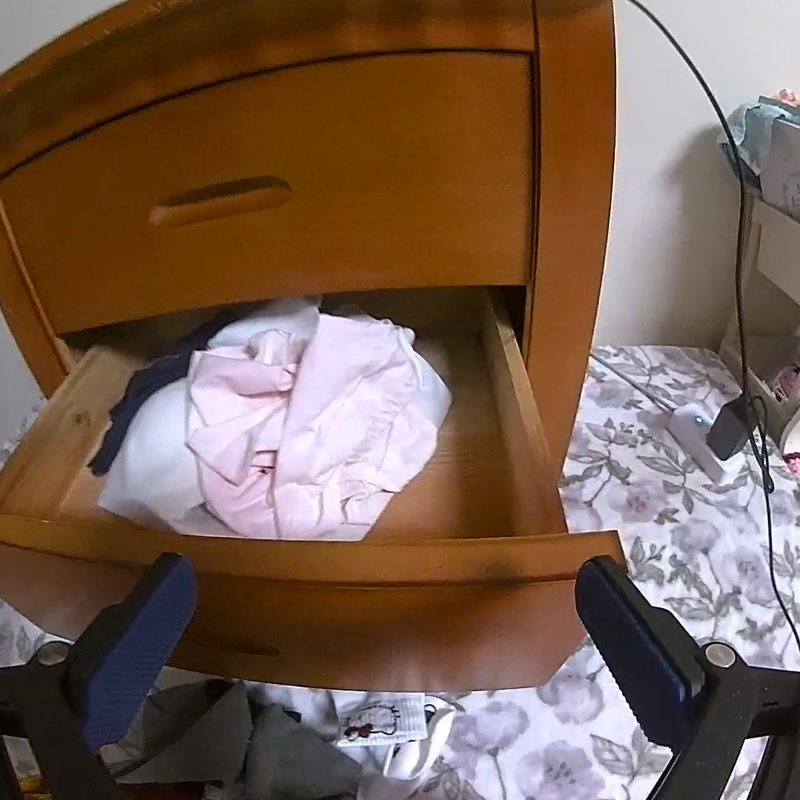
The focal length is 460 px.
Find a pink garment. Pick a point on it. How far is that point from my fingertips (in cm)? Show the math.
Where the fingertips would meet: pixel (385, 547), depth ≈ 12.9 cm
Pink garment: pixel (305, 432), depth ≈ 26.2 cm
Ahead = object depth - fingertip depth = 26.2 - 12.9 = 13.3 cm
Right of the fingertips ≈ -4.5 cm
Down from the fingertips ≈ -3.0 cm
Straight-line distance = √(ahead² + right² + down²) = √(13.3² + (-4.5)² + (-3.0)²) = 14.4 cm
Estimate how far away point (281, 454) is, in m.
0.259
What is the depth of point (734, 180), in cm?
48.1
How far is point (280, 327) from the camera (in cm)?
32.4
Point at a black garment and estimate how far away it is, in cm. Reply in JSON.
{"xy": [173, 365], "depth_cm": 35.4}
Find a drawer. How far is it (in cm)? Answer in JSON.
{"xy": [383, 170], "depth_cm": 23.3}
